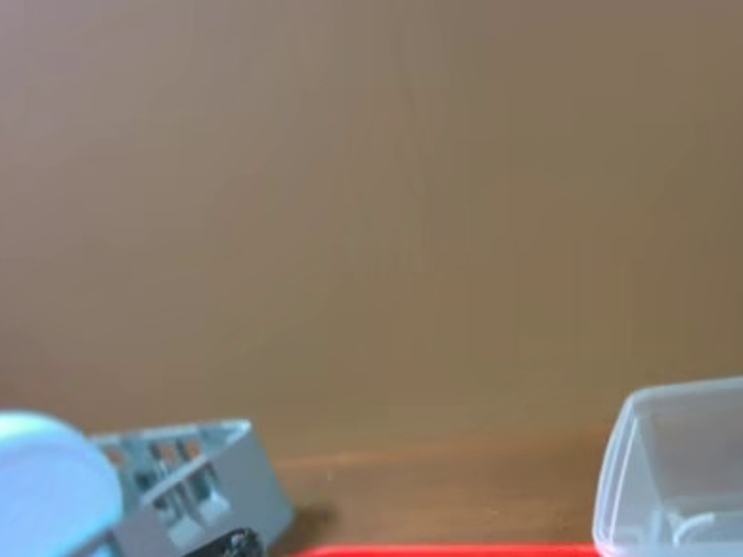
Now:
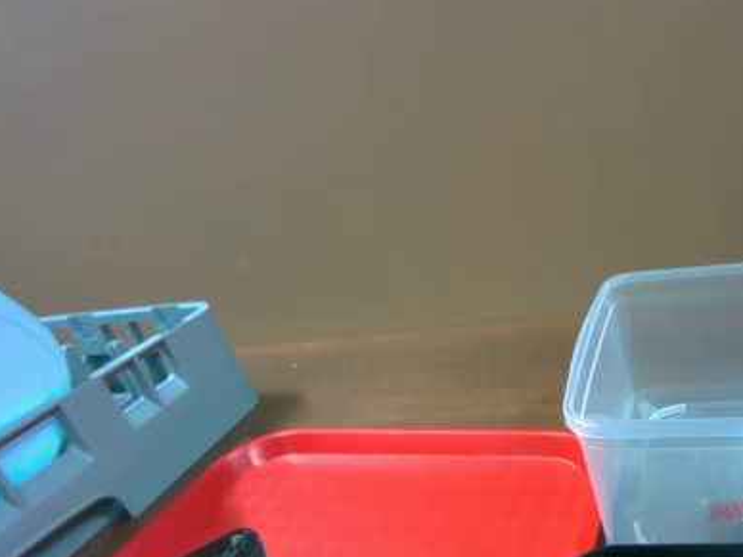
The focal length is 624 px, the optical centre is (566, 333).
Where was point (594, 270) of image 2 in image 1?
[618, 378]
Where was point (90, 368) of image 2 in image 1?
[139, 491]
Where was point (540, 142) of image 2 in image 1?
[562, 261]
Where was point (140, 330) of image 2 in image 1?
[186, 449]
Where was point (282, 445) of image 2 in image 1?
out of view
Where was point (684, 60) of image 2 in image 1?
[693, 183]
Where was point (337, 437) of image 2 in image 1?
[372, 554]
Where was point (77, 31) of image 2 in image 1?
[146, 180]
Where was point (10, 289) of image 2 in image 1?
[64, 410]
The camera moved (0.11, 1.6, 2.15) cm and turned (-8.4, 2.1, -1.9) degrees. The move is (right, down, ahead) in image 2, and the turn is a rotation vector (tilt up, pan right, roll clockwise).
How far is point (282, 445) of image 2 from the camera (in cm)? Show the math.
Same point in image 1: out of view, so can't triangulate
Depth ≈ 48.1 cm
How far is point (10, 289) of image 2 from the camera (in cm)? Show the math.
Same point in image 1: (64, 410)
Lens distortion: too large to triangulate
Depth ≈ 71.5 cm
